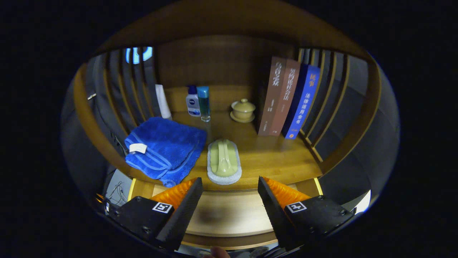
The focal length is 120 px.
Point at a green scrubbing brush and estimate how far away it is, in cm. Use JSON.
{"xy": [224, 162], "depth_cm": 22.0}
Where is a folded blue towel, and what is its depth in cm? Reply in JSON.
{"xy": [165, 149], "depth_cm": 22.2}
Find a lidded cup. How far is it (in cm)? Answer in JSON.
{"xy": [243, 110], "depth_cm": 37.5}
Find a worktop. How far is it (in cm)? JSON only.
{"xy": [272, 157], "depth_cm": 29.3}
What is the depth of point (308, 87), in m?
0.226
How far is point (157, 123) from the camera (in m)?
0.276
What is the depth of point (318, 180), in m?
0.233
